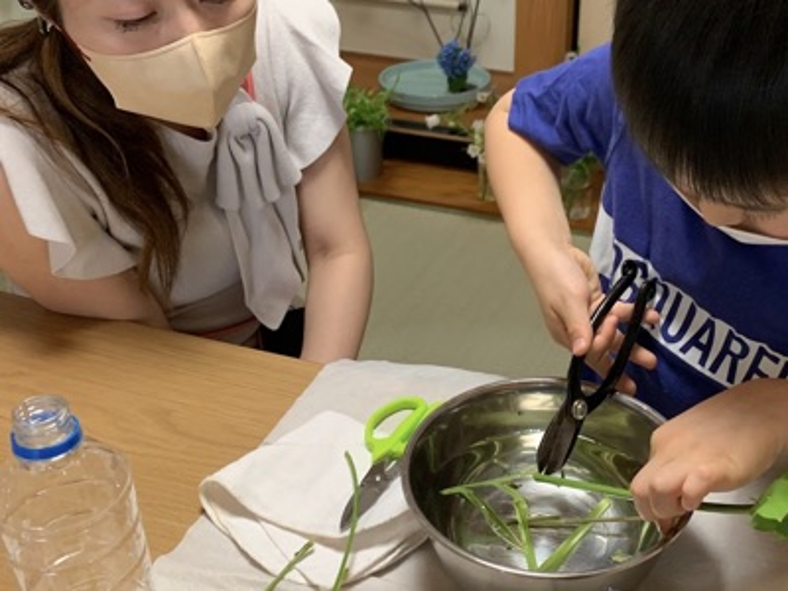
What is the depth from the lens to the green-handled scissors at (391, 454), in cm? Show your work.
Opposite edges: (417, 396), (340, 530)
Actual size across the view ≈ 12.0 cm
Apparent size = sqrt((417 - 340)^2 + (530 - 396)^2) = 155 px
Focal length ≈ 1030 px
Depth = focal length * actual size / apparent size = 1030 * 12.0 / 155 = 79.7 cm
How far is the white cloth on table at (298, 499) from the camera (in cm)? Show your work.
Opposite edges: (208, 517), (364, 424)
Actual size across the view ≈ 13.6 cm
Apparent size = sqrt((364 - 208)^2 + (517 - 424)^2) = 182 px
Depth = focal length * actual size / apparent size = 1030 * 13.6 / 182 = 77.0 cm
